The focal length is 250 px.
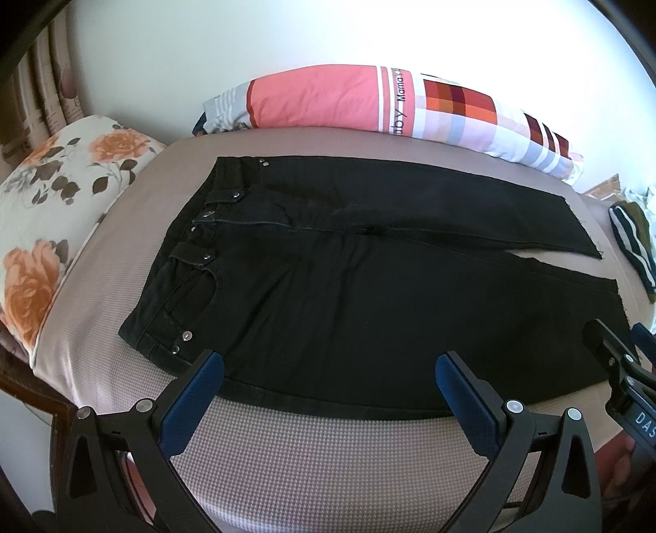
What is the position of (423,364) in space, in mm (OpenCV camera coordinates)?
(86, 79, 207)

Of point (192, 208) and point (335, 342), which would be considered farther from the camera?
point (192, 208)

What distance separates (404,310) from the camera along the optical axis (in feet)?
0.78

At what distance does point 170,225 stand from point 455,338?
378 mm

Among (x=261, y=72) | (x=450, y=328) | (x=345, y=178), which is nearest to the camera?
(x=450, y=328)

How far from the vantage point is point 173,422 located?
0.06 m

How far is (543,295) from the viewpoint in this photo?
0.24 metres

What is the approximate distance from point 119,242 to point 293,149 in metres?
0.36

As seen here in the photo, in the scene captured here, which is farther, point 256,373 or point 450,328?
point 450,328

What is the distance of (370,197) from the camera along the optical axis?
338 millimetres

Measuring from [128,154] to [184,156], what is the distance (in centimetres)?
16.9

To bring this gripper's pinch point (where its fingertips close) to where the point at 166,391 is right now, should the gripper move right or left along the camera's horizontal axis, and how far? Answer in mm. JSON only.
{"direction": "left", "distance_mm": 59}

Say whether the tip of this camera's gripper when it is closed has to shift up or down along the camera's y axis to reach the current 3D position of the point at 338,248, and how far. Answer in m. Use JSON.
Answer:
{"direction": "up", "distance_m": 0.066}

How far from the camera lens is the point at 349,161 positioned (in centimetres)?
40.1

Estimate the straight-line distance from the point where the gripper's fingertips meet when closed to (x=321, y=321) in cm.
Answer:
10.1

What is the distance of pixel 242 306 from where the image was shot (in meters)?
0.23

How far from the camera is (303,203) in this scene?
29.6 cm

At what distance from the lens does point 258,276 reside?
0.25 meters

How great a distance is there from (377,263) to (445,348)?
0.373 feet

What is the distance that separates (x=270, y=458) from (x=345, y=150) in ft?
1.57

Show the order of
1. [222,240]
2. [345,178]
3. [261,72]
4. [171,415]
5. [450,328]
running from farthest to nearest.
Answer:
[261,72]
[345,178]
[222,240]
[450,328]
[171,415]

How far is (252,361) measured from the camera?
8.08 inches

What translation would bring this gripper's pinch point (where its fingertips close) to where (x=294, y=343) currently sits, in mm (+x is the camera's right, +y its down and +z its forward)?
(-30, 24, 87)

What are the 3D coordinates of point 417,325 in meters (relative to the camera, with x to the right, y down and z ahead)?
(0.086, 0.046, 0.229)

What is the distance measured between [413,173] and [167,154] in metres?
0.57

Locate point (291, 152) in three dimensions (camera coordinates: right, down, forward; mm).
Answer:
(-70, -235, 431)

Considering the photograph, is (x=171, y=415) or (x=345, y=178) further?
(x=345, y=178)
